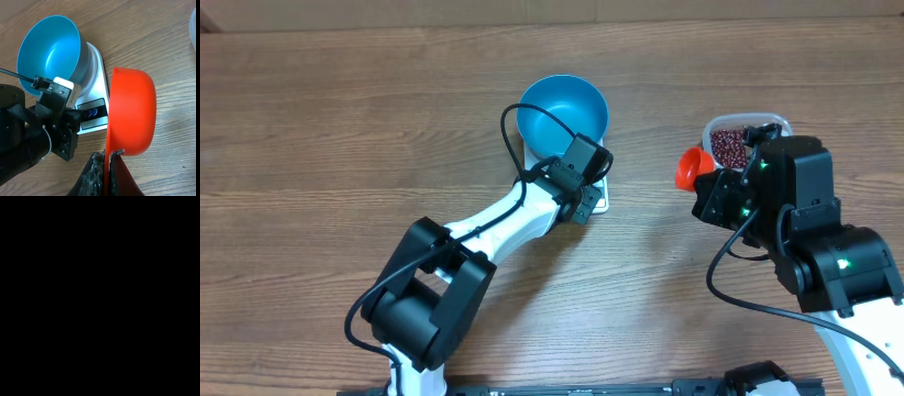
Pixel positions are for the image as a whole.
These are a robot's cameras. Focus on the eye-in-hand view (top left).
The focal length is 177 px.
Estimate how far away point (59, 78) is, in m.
0.278
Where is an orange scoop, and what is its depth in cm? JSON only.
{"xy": [130, 111], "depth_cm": 10.0}
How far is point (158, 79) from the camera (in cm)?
34.9
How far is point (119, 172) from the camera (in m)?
0.069
